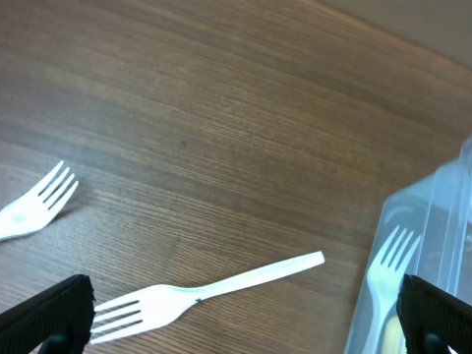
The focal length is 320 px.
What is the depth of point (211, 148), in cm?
26.2
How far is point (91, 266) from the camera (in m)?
0.217
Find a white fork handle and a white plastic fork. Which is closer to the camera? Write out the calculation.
White fork handle: pixel (280, 269), depth ≈ 24.1 cm
White plastic fork: pixel (162, 301), depth ≈ 21.7 cm
Depths: 21.7 < 24.1
Answer: white plastic fork
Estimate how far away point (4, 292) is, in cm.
20.3
